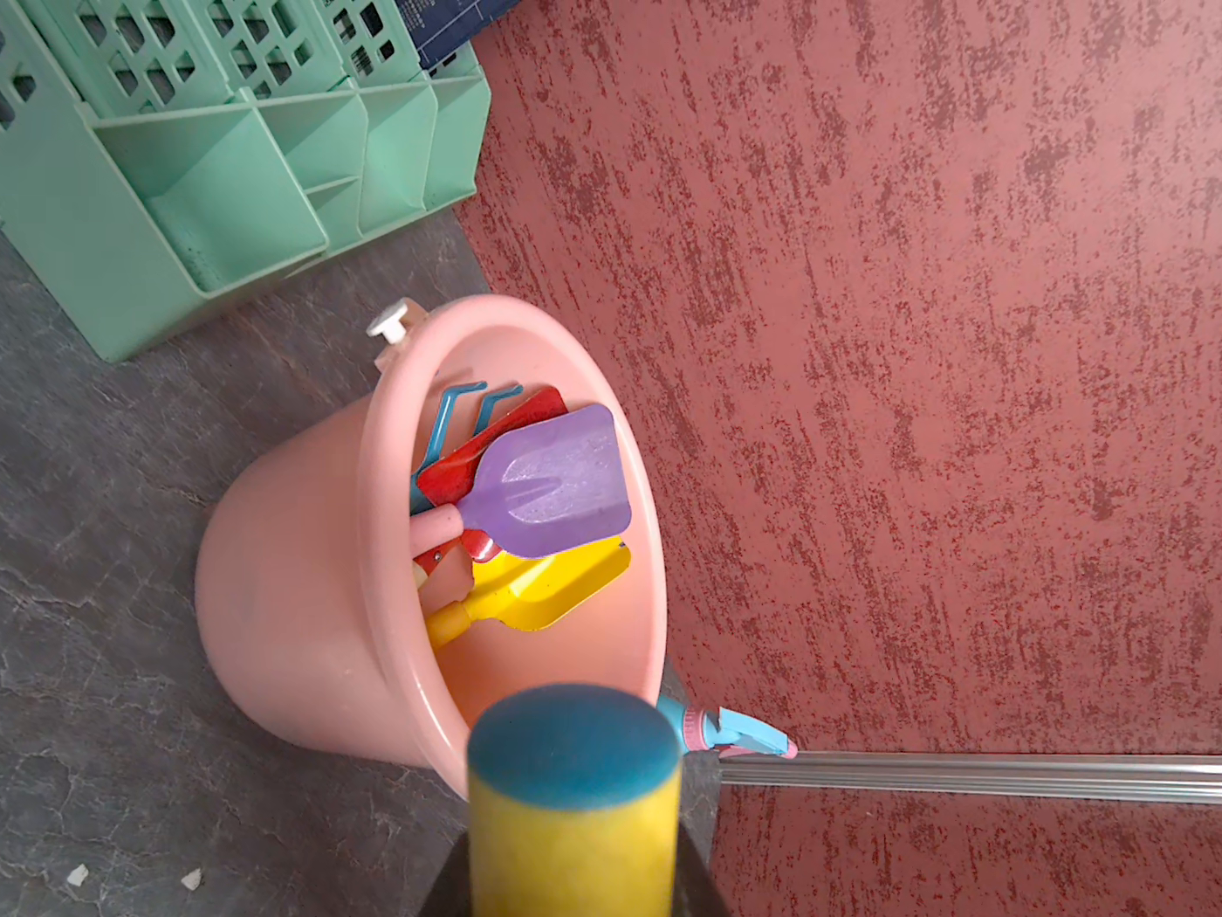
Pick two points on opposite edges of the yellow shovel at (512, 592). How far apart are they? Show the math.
Physical size ≈ 10.2 cm
Edges: (450, 603), (622, 573)
Size in the image = √((622 - 450)² + (603 - 573)²) = 175 px
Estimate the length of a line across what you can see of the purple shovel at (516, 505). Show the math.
Physical size ≈ 6.6 cm
Edges: (497, 438), (532, 557)
Size in the image = √((532 - 497)² + (557 - 438)²) = 124 px
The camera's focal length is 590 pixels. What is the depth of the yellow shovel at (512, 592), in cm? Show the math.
Depth = focal length × physical size / size in the image = 590 × 10.2 / 175 = 34.4 cm
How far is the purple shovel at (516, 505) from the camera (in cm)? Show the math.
Depth = focal length × physical size / size in the image = 590 × 6.6 / 124 = 31.4 cm
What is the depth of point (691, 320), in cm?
55.4
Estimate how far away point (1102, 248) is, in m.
0.425
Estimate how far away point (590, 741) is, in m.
0.068
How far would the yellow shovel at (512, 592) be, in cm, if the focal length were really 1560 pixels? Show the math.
Depth = focal length × physical size / size in the image = 1560 × 10.2 / 175 = 90.9 cm
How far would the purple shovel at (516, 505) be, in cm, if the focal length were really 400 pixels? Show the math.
Depth = focal length × physical size / size in the image = 400 × 6.6 / 124 = 21.3 cm
